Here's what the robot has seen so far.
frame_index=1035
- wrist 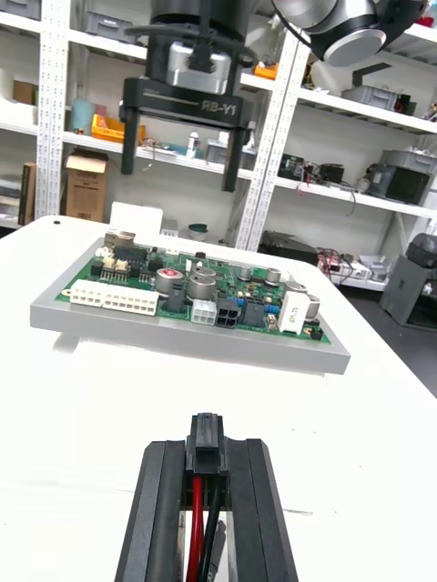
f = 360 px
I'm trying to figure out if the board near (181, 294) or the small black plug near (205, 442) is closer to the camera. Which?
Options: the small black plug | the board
the small black plug

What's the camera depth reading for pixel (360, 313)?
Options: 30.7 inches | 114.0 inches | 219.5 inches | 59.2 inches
114.0 inches

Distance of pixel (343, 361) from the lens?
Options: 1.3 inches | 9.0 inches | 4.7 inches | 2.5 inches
9.0 inches

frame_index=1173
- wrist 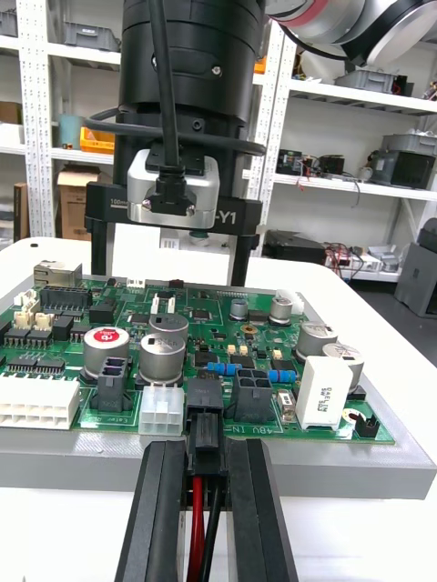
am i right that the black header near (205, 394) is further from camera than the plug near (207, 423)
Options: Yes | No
Yes

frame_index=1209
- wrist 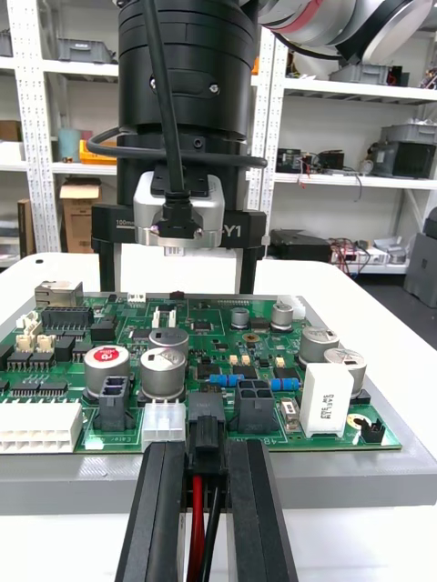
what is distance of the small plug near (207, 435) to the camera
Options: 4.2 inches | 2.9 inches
4.2 inches

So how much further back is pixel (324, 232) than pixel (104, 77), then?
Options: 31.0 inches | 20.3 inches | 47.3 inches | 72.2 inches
31.0 inches

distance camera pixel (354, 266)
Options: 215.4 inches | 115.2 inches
115.2 inches

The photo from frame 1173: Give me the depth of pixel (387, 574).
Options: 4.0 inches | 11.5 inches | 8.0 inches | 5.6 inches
8.0 inches

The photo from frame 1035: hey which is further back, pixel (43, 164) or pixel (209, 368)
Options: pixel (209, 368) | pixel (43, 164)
pixel (43, 164)

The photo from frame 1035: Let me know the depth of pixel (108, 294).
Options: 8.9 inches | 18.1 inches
8.9 inches

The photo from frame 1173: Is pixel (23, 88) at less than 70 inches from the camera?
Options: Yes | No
No

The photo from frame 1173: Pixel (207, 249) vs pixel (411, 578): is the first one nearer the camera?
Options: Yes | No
No

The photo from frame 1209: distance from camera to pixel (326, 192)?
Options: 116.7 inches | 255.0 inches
116.7 inches

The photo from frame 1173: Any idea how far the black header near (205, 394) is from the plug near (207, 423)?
0.9 inches

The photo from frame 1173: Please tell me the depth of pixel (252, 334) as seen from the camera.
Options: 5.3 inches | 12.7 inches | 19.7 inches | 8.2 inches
8.2 inches

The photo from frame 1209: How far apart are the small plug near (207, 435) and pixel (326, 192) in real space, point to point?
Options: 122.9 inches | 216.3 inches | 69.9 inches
122.9 inches

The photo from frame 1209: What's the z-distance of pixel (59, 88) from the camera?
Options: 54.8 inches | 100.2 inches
100.2 inches

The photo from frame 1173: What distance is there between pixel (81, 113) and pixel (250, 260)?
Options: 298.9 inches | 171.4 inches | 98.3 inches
98.3 inches

